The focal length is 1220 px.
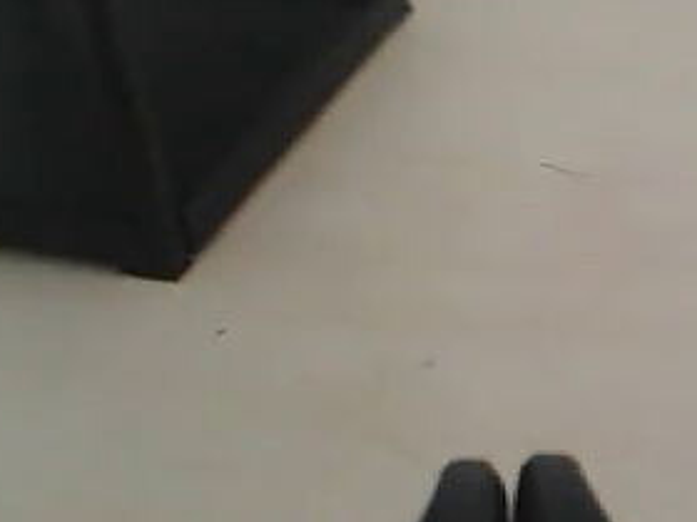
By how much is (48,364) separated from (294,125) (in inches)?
5.95

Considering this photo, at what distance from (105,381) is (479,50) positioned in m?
0.252

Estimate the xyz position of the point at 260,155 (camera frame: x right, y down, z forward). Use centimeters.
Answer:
(-3.5, -4.3, 50.5)

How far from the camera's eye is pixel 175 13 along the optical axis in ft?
2.052

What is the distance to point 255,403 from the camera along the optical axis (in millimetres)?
402

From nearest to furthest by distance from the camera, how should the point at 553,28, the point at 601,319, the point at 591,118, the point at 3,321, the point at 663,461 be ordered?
the point at 663,461
the point at 601,319
the point at 3,321
the point at 591,118
the point at 553,28

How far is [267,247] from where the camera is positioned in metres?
0.472

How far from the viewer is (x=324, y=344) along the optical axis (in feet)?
1.382

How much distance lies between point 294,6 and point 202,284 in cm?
20.4

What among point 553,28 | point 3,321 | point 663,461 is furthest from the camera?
point 553,28

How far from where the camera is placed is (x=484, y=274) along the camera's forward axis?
0.437m

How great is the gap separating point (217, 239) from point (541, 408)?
0.160m

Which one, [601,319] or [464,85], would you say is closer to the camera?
[601,319]

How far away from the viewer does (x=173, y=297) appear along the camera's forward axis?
17.93 inches

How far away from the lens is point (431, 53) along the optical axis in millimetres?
583

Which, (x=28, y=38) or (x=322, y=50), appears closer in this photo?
(x=322, y=50)

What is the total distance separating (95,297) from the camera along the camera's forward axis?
18.22 inches

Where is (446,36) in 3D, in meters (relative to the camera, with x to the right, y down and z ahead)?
(0.048, -0.110, 0.595)

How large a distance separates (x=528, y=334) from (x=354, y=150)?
14.5 cm

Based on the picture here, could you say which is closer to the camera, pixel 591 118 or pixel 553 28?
pixel 591 118

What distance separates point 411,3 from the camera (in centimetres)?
62.1

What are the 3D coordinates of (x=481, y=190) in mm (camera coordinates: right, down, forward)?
(52, -28, 481)

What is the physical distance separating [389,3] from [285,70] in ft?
0.246
